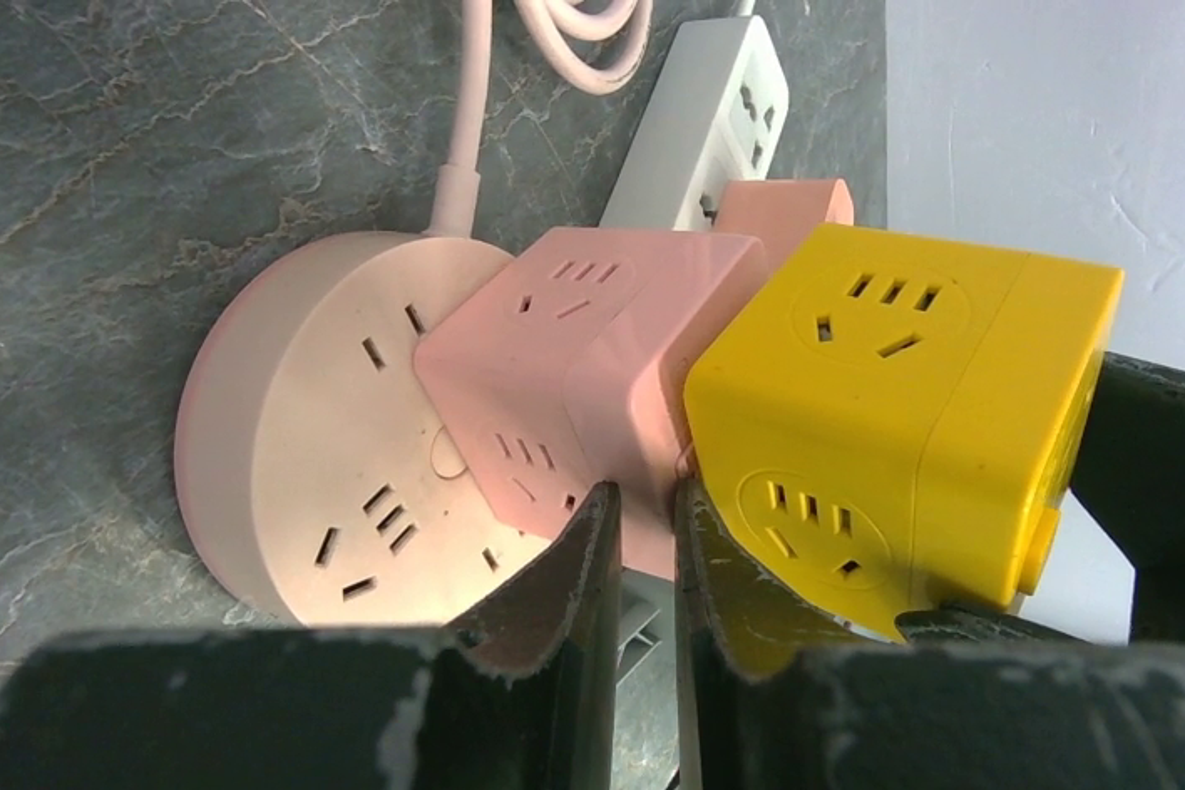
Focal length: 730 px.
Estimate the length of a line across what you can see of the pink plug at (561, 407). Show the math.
Physical span ≈ 7.6 cm
Opposite edges: (523, 530), (618, 230)
Span in the image = √((618 − 523)² + (530 − 230)²) = 315 px
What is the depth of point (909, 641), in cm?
12.2
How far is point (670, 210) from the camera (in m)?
0.245
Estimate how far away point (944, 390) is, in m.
0.116
